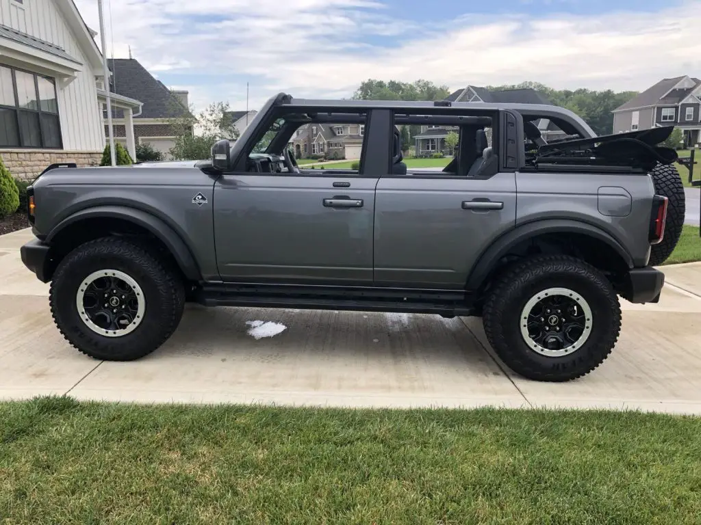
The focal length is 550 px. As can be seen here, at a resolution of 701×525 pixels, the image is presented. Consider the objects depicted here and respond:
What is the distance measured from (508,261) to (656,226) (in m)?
0.99

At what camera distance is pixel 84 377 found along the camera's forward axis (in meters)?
3.79

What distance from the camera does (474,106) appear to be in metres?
4.03

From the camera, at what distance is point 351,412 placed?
328 centimetres

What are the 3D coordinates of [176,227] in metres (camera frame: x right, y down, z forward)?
(-1.23, -0.24, 3.91)

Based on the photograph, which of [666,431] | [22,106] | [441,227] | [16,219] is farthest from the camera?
[22,106]

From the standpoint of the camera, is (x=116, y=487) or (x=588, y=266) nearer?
(x=116, y=487)

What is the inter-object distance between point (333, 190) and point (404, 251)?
654 mm

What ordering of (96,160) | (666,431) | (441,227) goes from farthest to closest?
(96,160), (441,227), (666,431)

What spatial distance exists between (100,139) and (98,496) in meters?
17.0

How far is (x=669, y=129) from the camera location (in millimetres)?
3645

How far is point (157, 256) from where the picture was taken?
13.5 ft

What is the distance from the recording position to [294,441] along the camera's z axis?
2.94m

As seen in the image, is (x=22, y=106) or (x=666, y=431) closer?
(x=666, y=431)

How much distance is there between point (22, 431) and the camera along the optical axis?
2.98 metres

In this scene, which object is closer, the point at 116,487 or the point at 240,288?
the point at 116,487

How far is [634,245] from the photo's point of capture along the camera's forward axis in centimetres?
371

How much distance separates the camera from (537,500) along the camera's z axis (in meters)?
2.50

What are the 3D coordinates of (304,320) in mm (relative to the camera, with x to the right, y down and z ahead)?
(-431, 547, 5227)

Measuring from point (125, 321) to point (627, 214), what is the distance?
3589mm

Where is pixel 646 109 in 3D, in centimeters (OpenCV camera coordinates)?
(3025, -1570, 5644)

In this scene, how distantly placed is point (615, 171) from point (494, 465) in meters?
2.23

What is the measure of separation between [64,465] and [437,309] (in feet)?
8.06
